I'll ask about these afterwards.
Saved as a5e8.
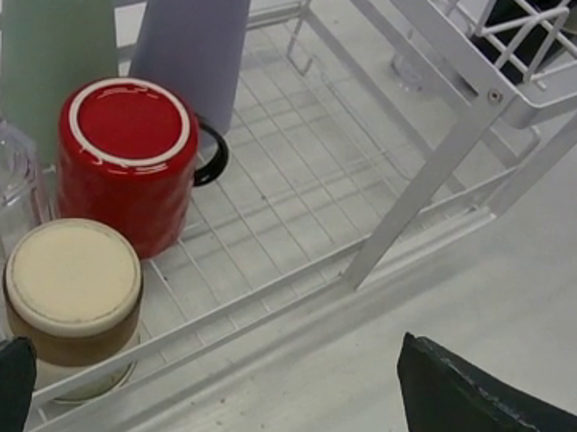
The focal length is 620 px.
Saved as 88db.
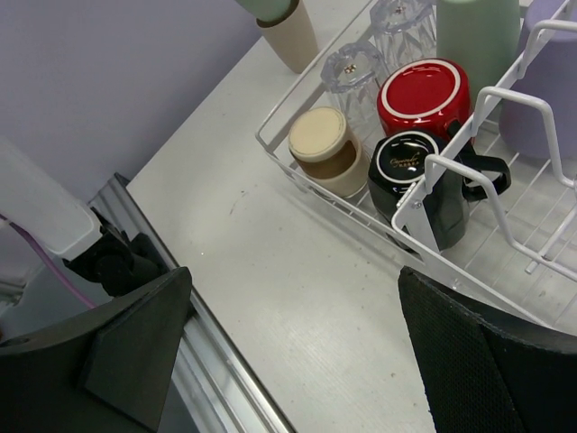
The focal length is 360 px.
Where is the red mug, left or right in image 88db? Right.
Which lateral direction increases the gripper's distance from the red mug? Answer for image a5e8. Right.
